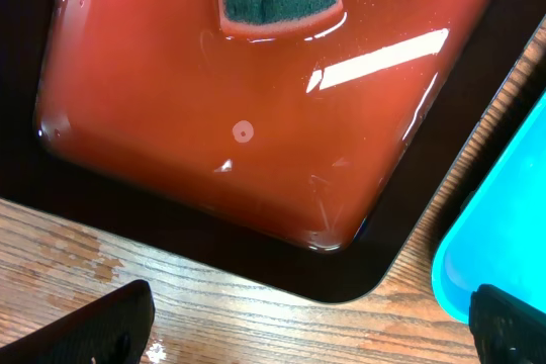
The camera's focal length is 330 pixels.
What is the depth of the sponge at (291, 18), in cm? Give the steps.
True size ~ 5.2 cm
Edges: (220, 18), (335, 18)
Size in the image = 335 - 220 = 115 px
Distance = focal length * true size / size in the image = 330 * 5.2 / 115 = 14.9 cm
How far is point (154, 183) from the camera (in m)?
0.168
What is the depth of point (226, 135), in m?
0.165
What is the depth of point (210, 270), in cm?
19.7
